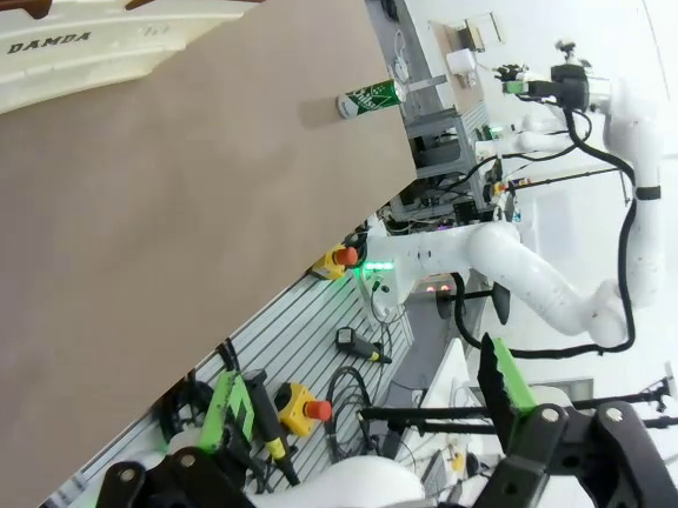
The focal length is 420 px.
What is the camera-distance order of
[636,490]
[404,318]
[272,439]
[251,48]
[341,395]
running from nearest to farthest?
[636,490]
[251,48]
[272,439]
[341,395]
[404,318]

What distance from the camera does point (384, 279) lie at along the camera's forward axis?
3.631ft

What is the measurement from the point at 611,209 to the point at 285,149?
4.14m

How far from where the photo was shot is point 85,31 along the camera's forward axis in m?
0.25

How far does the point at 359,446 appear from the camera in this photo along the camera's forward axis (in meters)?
0.98

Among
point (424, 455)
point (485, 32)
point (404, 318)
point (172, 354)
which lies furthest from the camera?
point (485, 32)

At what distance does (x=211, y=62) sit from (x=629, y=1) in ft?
14.96

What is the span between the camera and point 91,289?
14.85 inches

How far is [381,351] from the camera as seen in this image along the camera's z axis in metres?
1.12

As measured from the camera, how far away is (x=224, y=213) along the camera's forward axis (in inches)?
21.81

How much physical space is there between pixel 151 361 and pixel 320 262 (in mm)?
522

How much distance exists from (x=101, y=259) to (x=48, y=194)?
8.8 cm

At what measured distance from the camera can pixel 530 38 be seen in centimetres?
379.4

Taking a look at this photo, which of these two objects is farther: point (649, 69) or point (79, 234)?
point (649, 69)

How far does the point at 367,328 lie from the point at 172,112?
779 mm

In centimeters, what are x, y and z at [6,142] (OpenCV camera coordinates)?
(-31.3, -10.8, 30.5)

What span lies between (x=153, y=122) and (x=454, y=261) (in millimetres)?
759

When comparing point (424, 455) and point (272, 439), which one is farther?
point (424, 455)

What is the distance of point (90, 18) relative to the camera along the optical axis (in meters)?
0.23

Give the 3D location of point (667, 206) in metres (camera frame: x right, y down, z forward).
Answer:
(3.516, -0.552, 3.584)

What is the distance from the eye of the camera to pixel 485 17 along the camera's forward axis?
2720 mm

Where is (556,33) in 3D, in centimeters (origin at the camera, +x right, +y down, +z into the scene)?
(223.7, -231.9, 361.5)

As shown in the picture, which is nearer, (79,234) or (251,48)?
(79,234)
